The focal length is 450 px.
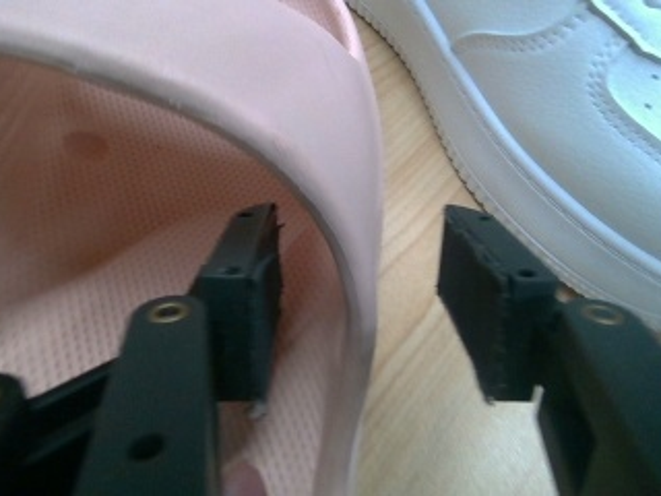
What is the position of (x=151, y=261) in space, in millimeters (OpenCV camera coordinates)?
(-48, 4, 121)

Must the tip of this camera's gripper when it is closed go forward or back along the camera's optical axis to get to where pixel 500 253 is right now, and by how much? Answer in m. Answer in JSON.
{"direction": "back", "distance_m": 0.028}

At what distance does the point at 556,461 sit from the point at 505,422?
6.7cm

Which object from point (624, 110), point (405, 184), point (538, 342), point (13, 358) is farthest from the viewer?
point (405, 184)

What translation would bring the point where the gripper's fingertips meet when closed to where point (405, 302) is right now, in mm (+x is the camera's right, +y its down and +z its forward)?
(14, 10, 32)

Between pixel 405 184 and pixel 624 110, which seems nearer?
pixel 624 110

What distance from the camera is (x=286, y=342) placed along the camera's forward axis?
0.115m

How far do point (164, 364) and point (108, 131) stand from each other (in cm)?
9.1

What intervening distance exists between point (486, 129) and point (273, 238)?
0.300 ft

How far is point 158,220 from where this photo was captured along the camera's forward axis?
0.424 ft

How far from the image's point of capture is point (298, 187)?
0.206 feet

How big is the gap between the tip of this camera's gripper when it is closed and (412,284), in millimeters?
39

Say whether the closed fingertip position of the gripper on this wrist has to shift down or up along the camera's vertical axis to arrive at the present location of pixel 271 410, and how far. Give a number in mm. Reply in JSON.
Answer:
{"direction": "down", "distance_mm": 31}

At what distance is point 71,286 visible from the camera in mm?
110

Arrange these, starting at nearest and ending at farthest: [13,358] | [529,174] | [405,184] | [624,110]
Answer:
[13,358], [624,110], [529,174], [405,184]

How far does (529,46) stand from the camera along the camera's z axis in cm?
13.2

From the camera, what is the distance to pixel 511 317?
77 mm

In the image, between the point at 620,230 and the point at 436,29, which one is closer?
the point at 620,230

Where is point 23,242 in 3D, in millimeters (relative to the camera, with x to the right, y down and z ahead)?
(-73, -1, 107)

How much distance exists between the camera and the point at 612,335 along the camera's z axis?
67 millimetres

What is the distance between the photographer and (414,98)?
18.6 cm

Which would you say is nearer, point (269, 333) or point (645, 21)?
point (269, 333)

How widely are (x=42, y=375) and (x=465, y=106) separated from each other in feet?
0.483

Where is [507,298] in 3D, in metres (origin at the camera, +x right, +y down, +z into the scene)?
(0.030, 0.009, 0.076)

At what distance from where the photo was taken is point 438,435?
0.129 metres

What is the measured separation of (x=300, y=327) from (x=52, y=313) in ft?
0.195

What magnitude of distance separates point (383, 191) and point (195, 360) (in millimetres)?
106
